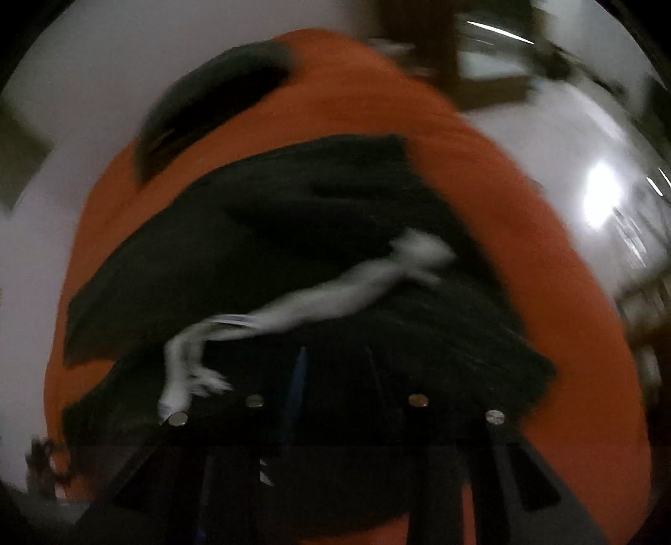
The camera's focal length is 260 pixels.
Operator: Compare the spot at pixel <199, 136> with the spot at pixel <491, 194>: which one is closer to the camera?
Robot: The spot at pixel <491, 194>.
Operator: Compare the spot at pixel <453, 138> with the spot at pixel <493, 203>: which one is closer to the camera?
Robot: The spot at pixel <493, 203>.
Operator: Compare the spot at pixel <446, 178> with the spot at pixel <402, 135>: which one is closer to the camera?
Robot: The spot at pixel <446, 178>.
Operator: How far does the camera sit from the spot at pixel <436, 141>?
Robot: 26.2 cm.
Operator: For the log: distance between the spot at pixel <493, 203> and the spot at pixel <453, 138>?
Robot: 10.9 cm.
